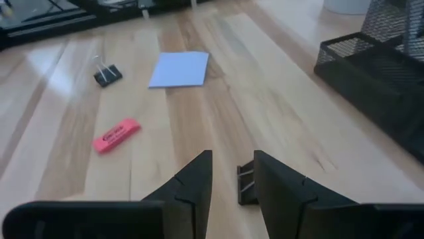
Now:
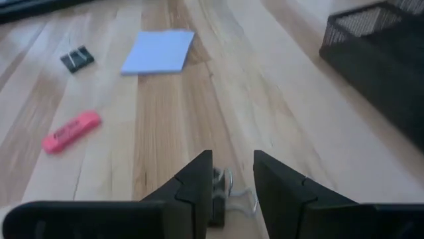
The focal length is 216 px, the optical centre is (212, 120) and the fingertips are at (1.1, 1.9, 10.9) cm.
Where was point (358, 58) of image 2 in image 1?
[344, 74]
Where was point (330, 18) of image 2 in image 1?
[322, 44]
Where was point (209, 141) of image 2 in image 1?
[236, 141]
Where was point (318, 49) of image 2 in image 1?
[313, 67]
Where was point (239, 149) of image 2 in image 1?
[262, 147]
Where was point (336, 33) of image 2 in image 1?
[326, 54]
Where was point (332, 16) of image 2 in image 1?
[323, 42]
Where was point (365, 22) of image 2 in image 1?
[347, 46]
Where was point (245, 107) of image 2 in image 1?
[260, 113]
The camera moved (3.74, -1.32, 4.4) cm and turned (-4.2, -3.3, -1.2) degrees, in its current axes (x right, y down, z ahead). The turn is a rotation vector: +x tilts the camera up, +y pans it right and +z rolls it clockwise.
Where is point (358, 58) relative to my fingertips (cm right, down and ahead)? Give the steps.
Match in image 1: (344, 74)
Lens distortion: small
With the camera's turn undone = (344, 74) rotated by (4.2, 3.3, 1.2) degrees = (366, 58)
Shift in x = 366 − 358 = 8 px, too small to triangulate
Depth ≈ 16.3 cm
Right of the camera = (x − centre x) × depth ÷ focal length = (358 − 212) × 16.3 ÷ 216 = 11.0 cm
Down from the camera = (y − centre y) × depth ÷ focal length = (58 − 120) × 16.3 ÷ 216 = -4.7 cm
From the fingertips = (right, down, depth) − fingertips = (11.0, -4.7, 16.3) − (1.1, 1.9, 10.9) = (9.9, -6.6, 5.4) cm
Would the fingertips close on that exact spot? no
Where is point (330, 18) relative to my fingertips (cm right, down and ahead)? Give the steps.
Match in image 1: (322, 44)
Lens distortion: small, but there's too little parallax to triangulate reliably
Depth ≈ 18.0 cm
Right of the camera ≈ 10.0 cm
Down from the camera ≈ -8.6 cm
From the fingertips = (right, down, depth) − fingertips = (10.0, -8.6, 18.0) − (1.1, 1.9, 10.9) = (8.9, -10.5, 7.1) cm
Would the fingertips close on that exact spot? no
